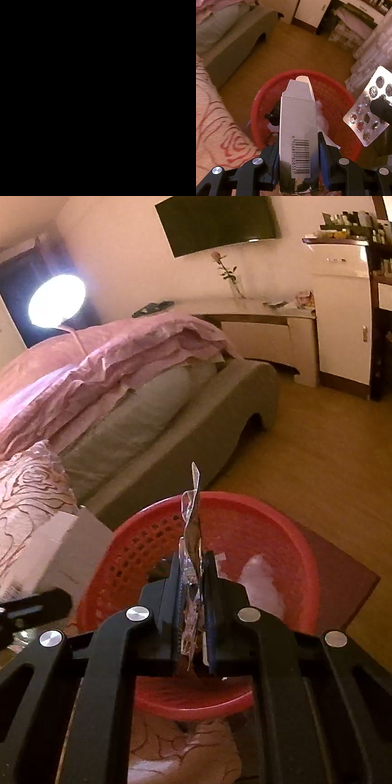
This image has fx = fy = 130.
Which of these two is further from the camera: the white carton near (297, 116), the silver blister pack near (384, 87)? the silver blister pack
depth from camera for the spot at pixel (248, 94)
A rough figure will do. about 32 in
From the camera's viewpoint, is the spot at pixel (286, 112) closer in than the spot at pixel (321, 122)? yes
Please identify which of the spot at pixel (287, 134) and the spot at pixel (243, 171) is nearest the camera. the spot at pixel (243, 171)
